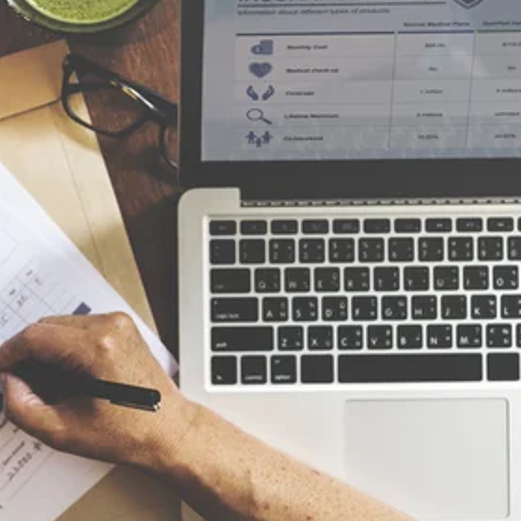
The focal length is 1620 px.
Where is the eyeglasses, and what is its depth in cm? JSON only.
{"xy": [120, 105], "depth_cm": 95.9}
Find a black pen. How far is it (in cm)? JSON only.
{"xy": [77, 385], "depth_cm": 89.8}
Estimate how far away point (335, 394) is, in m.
0.93
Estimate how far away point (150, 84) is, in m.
0.96
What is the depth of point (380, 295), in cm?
92.6
